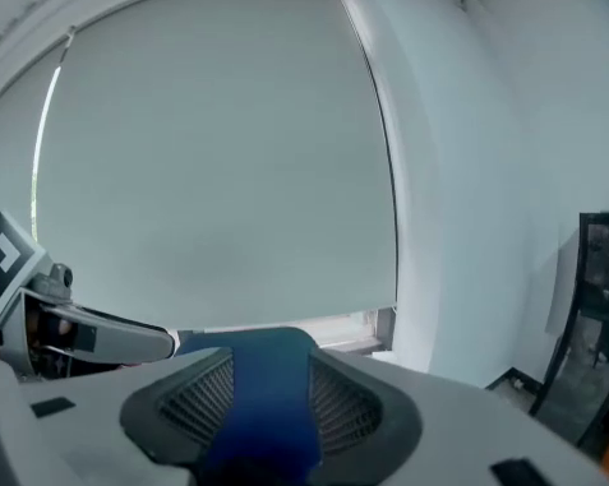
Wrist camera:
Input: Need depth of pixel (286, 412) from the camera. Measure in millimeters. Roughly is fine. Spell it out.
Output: two hundred eighty-two millimetres
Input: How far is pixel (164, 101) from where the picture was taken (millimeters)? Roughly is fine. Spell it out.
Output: five hundred ten millimetres
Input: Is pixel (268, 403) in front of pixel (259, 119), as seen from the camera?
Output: yes
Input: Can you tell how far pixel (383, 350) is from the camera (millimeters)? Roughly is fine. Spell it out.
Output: eight hundred nineteen millimetres
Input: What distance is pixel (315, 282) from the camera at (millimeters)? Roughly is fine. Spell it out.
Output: six hundred eighty-one millimetres
